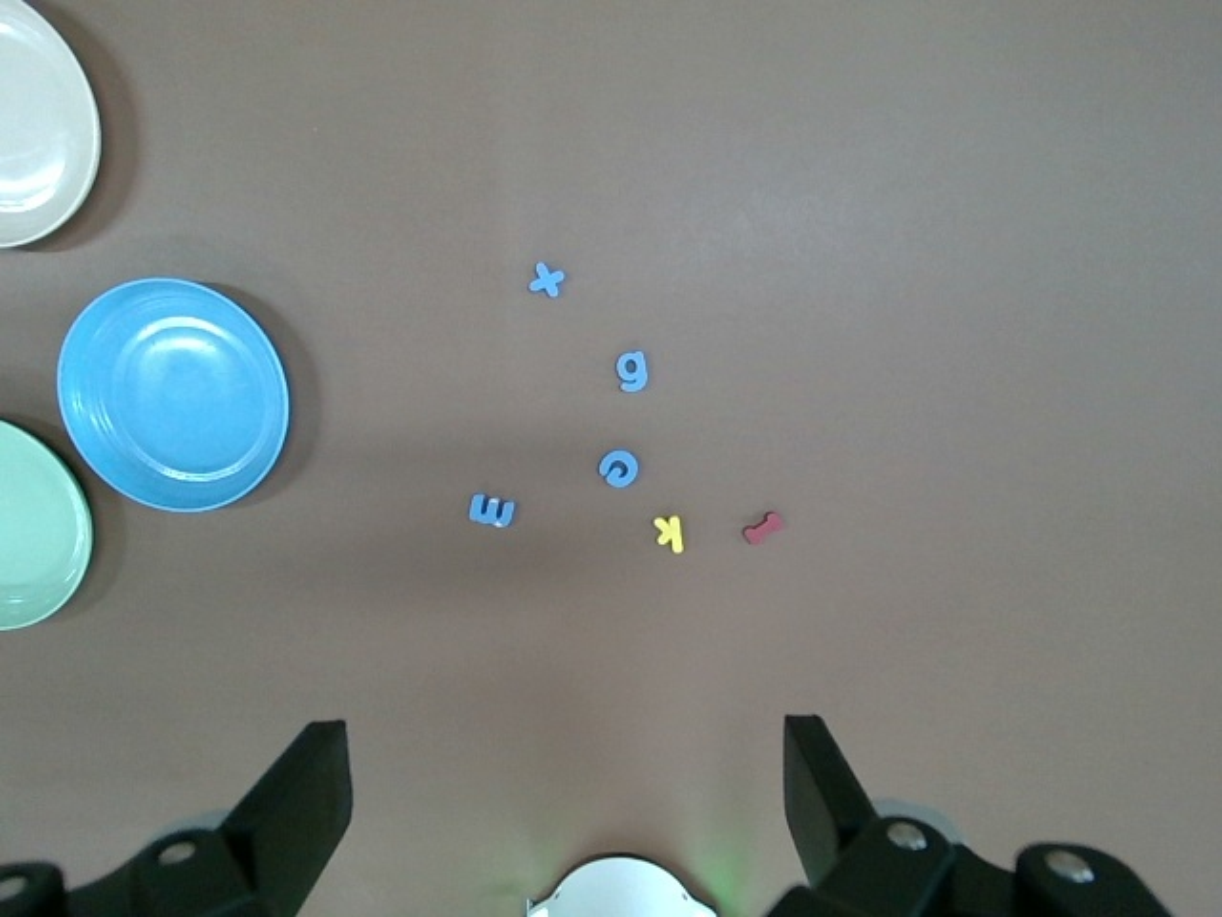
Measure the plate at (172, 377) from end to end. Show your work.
True size ≈ 19.7 cm
Edge pixels: (172, 279), (172, 511)
Size in the image = 511 - 279 = 232 px
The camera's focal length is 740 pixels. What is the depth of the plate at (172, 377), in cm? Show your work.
Distance = focal length × true size / size in the image = 740 × 19.7 / 232 = 62.8 cm
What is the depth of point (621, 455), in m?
0.640
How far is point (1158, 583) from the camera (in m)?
0.649
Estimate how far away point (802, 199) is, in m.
0.595
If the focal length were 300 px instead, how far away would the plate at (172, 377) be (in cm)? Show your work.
Distance = focal length × true size / size in the image = 300 × 19.7 / 232 = 25.5 cm
